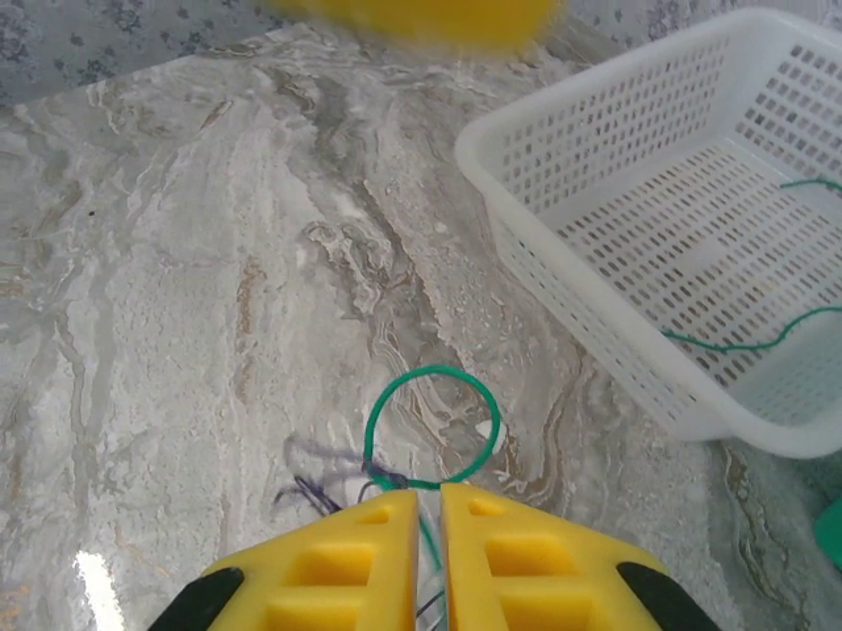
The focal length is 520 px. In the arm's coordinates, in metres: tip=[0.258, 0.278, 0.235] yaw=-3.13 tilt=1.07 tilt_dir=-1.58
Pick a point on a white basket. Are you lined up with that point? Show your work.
White basket: pixel (629, 180)
Going straight down, the gripper lands at: (412, 624)
Gap right in the picture ≈ 0.190 m
Gap up in the picture ≈ 0.332 m
Picture right, in the arm's axes = (cos(yaw), sin(yaw)) = (cos(-3.13), sin(-3.13)) = (-1.000, -0.012)
Picture up, in the arm's axes = (-sin(yaw), cos(yaw)) = (0.012, -1.000)
Move = gap right * picture right + gap up * picture up = 0.190 * (-1.000, -0.012) + 0.332 * (0.012, -1.000) = (-0.186, -0.334) m
Goal = tip + move = (0.258, 0.278) + (-0.186, -0.334) = (0.072, -0.056) m
Distance to move = sqrt((-0.186)^2 + (-0.334)^2) = 0.382 m
Lined up (within 0.02 m)? 0.382 >= 0.02, so no
